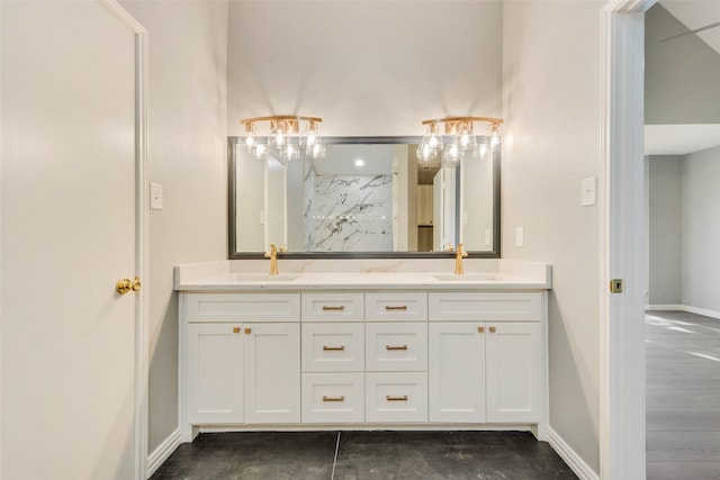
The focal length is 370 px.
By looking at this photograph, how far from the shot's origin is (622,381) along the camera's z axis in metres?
1.44

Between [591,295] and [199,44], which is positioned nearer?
[591,295]

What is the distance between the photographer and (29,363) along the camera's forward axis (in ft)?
3.64

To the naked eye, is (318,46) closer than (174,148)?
No

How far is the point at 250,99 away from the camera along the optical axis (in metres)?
2.49

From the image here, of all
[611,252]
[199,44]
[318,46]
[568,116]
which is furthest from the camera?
[318,46]

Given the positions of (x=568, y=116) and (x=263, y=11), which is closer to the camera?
(x=568, y=116)

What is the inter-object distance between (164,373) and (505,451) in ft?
5.63

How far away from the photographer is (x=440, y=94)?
2496 mm

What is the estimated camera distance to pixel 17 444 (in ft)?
3.55

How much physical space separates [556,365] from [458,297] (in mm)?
583

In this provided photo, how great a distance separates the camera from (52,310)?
1.19 metres

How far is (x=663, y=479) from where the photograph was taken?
1.60 meters

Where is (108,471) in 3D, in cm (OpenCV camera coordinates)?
(-98, 90, 144)

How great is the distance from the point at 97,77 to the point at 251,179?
3.94ft

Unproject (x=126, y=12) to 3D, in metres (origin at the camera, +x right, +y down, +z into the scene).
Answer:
(-0.93, -0.91, 1.48)

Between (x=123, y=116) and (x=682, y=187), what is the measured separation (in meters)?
6.69

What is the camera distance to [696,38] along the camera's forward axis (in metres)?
3.03

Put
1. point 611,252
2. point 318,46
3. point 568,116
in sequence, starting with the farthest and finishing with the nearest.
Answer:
point 318,46 → point 568,116 → point 611,252

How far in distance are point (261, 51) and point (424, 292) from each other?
75.3 inches

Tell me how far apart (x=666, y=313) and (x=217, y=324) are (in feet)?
19.3

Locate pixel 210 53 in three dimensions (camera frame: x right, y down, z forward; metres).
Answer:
(-0.91, -1.14, 2.25)

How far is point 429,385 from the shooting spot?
192cm
